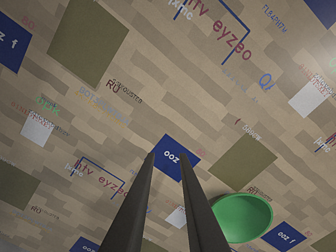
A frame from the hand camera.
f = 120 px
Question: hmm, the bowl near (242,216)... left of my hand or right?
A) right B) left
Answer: A

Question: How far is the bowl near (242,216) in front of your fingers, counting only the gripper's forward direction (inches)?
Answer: 0.8 inches

